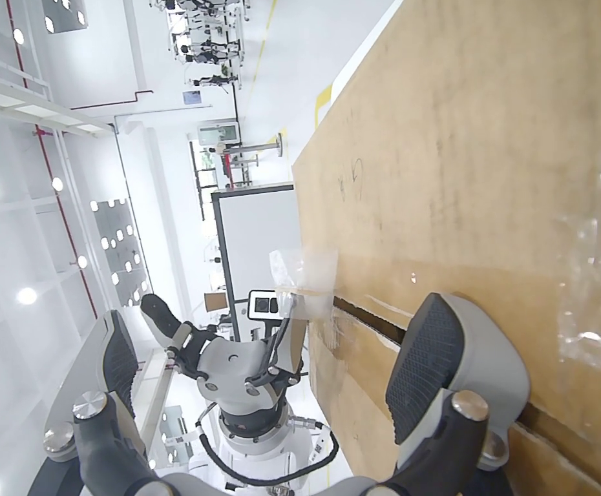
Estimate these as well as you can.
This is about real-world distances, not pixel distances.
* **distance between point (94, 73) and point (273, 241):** 619 centimetres
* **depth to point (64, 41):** 505 centimetres
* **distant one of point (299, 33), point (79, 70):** point (79, 70)
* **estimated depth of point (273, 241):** 103 centimetres
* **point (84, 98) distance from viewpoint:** 536 centimetres
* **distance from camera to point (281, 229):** 104 centimetres
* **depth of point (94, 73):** 527 centimetres
